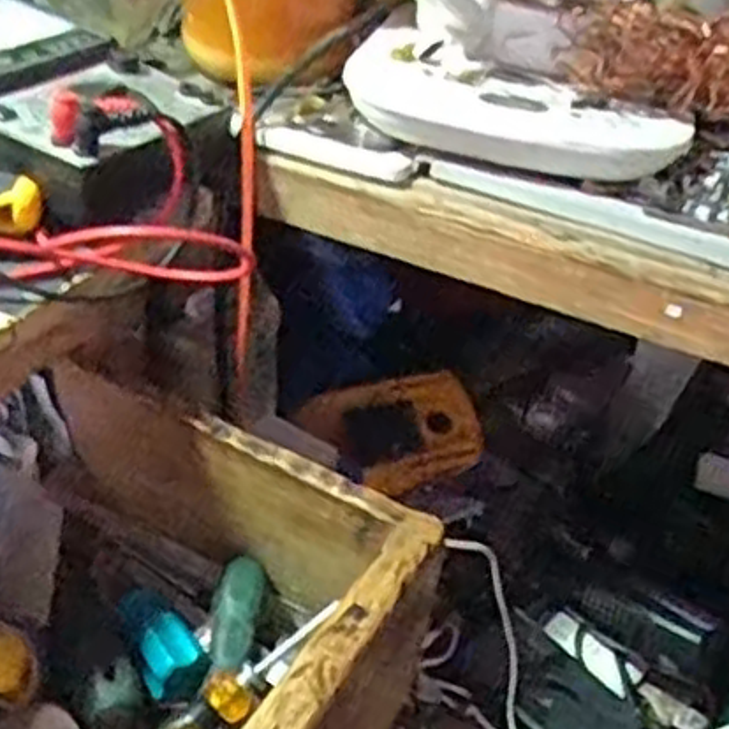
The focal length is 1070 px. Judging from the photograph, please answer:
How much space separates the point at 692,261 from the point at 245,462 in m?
0.217

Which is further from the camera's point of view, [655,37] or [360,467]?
[360,467]

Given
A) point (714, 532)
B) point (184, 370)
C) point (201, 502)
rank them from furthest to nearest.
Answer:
1. point (714, 532)
2. point (184, 370)
3. point (201, 502)

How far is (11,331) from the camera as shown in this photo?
16.24 inches

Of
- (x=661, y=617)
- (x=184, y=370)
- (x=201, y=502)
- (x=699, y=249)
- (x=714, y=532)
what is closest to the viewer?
(x=699, y=249)

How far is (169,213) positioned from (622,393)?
0.502 metres

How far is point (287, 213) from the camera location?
1.759ft

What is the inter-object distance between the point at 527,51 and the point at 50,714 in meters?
0.372

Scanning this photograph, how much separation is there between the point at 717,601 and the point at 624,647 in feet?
0.281

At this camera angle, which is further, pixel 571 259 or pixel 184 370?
pixel 184 370

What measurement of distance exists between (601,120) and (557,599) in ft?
1.280

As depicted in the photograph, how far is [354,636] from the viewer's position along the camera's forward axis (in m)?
0.411

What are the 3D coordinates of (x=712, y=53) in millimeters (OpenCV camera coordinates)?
(159, -142, 491)

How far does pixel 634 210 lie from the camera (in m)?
0.483

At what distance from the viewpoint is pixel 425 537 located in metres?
0.453

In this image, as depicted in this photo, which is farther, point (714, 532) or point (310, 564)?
point (714, 532)

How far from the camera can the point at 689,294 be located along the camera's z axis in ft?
1.514

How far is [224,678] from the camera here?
442mm

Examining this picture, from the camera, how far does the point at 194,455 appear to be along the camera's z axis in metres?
0.506

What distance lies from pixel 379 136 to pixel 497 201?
0.223 ft

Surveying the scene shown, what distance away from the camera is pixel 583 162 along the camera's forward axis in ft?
1.587

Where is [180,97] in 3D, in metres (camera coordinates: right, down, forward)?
(-0.087, -0.127, 0.499)

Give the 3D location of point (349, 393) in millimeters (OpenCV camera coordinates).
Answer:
(-12, 23, 855)
